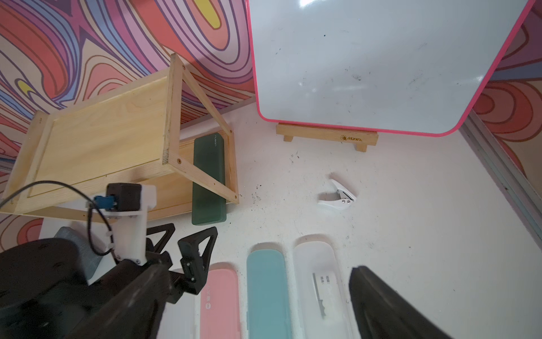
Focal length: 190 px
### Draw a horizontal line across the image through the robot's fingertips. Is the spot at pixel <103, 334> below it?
yes

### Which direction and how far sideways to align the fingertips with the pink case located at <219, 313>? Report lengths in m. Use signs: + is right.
-0.08

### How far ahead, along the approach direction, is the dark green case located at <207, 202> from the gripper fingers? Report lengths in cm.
27

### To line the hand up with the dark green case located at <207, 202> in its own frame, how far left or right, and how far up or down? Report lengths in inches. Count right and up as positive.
[-5, -6]

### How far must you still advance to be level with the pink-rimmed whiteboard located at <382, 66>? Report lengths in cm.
27

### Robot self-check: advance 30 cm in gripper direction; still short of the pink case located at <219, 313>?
no

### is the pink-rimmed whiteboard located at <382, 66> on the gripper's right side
yes

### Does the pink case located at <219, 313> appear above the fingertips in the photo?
no

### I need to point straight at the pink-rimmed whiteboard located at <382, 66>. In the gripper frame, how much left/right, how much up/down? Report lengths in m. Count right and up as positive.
[0.18, 0.09]

